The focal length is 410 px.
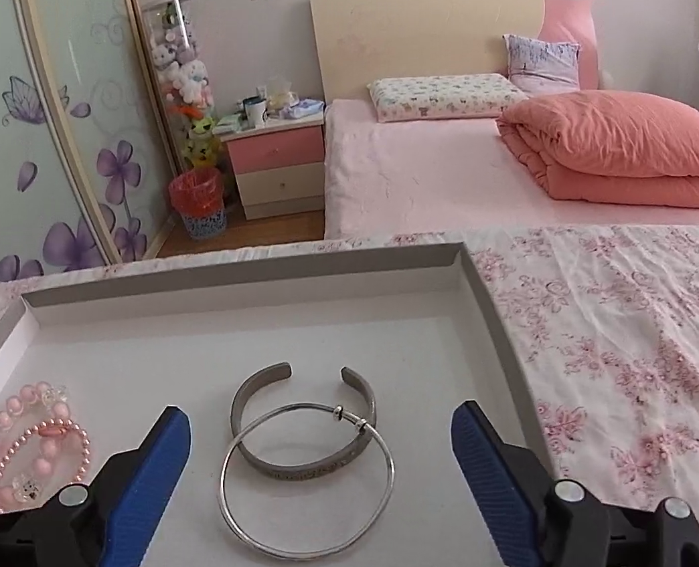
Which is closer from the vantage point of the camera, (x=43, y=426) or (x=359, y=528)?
(x=359, y=528)

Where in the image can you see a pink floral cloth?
(690, 375)

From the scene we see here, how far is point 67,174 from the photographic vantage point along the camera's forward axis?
120.3 cm

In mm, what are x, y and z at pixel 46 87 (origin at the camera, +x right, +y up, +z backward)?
(-1025, 697, -1022)

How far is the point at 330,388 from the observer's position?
0.651ft

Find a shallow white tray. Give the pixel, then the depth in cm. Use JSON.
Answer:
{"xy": [482, 294], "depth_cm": 20.3}

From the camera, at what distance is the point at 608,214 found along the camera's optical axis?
2.961ft

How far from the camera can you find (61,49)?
1.075 meters

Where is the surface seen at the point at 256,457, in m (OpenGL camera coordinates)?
(-0.039, -0.074, -0.161)

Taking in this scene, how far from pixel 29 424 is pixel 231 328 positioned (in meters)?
0.147

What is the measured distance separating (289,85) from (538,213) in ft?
4.381

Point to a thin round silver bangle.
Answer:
[307, 487]

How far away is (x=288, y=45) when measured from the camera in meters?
1.785

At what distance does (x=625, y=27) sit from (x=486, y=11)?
3.075ft

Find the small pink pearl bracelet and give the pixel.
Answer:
[38, 461]

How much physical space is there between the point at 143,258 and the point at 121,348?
1.679 meters

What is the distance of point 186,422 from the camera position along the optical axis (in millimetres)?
104

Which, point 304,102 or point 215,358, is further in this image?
point 304,102

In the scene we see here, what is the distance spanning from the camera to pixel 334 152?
1.371 m

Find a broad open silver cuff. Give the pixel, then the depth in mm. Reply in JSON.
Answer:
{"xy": [304, 426], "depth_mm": 182}

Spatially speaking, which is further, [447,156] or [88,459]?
[447,156]

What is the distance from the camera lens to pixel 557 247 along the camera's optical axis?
0.281m
